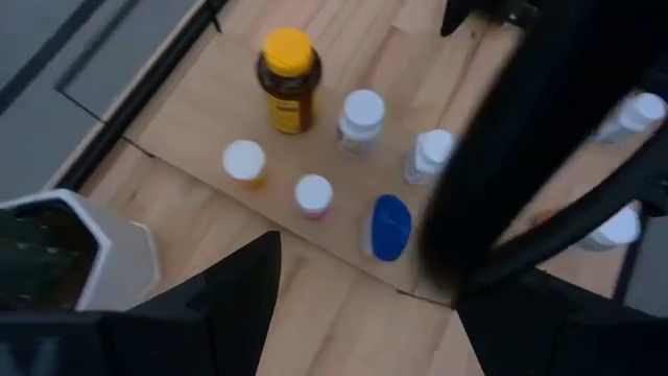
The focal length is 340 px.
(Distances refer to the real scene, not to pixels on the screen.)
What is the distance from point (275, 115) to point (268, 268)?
13.26 inches

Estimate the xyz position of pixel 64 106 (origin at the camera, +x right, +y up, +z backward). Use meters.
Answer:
(-1.100, 0.344, -1.351)

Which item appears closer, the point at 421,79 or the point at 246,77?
the point at 246,77

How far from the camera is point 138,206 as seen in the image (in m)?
0.459

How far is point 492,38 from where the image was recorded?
56.5 cm

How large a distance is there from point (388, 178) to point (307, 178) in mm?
134

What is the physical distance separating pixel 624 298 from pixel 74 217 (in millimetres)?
699

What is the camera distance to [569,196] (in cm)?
51.1

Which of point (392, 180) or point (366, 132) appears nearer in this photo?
point (366, 132)

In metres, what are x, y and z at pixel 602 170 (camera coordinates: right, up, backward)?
(0.418, 0.032, -0.525)

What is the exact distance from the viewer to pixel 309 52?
0.329 metres

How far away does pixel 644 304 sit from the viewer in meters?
0.482

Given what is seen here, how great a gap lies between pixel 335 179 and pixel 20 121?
1.550m

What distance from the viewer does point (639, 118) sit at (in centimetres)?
46.5

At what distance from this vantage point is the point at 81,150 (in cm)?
45.7

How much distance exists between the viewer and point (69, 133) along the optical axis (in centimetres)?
133.1

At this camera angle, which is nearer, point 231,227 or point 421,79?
point 231,227

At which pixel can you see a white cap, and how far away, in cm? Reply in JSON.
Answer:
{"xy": [314, 195], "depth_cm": 35.4}
